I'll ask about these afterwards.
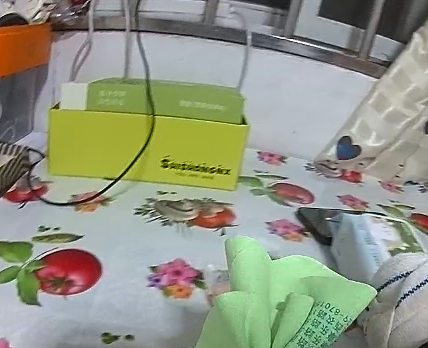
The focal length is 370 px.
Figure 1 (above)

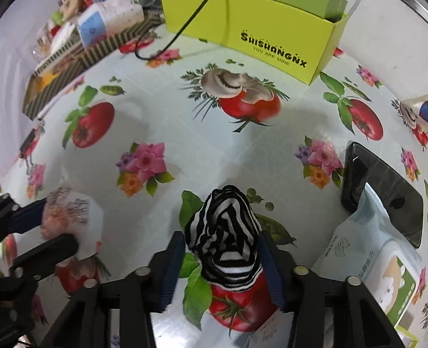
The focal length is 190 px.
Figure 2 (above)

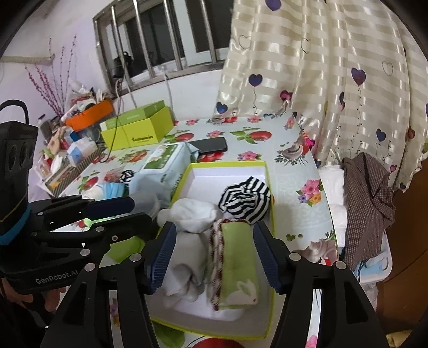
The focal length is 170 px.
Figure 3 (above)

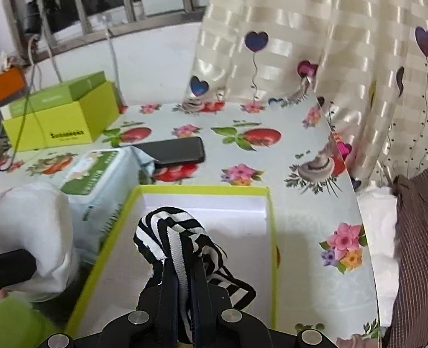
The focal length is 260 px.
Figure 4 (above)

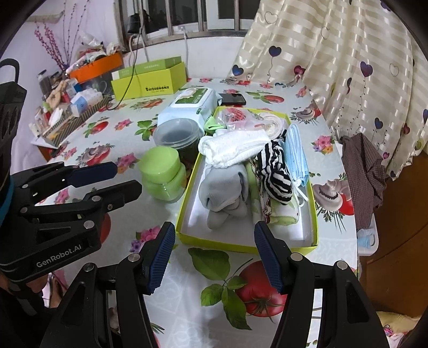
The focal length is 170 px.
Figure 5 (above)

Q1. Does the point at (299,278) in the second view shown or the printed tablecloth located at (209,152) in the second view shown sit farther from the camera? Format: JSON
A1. {"answer": "printed tablecloth located at (209,152) in the second view shown"}

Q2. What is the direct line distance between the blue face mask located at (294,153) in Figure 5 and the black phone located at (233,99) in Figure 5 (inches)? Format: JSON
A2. {"answer_in": 11.8}

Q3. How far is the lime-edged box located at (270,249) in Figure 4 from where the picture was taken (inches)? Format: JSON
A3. {"answer_in": 8.3}

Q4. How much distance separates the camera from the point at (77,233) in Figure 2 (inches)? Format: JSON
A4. {"answer_in": 3.2}

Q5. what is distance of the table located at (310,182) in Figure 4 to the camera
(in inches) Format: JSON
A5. {"answer_in": 12.5}

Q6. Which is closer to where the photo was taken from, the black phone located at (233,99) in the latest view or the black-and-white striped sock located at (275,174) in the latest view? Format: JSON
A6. {"answer": "black-and-white striped sock"}

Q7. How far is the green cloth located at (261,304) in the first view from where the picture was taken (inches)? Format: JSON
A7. {"answer_in": 5.1}

